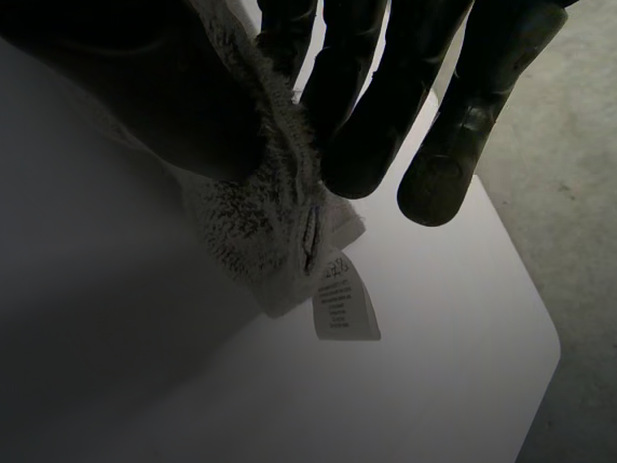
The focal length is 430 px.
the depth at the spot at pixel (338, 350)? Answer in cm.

36.5

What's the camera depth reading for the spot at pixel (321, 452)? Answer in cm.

31.7

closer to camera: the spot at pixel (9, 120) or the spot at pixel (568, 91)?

spot at pixel (9, 120)

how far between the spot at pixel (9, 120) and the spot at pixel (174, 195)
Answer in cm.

11.0

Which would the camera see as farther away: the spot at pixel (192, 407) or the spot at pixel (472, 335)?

spot at pixel (472, 335)

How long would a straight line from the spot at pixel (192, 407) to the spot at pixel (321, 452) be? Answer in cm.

11.1

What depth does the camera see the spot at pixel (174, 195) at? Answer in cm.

30.7

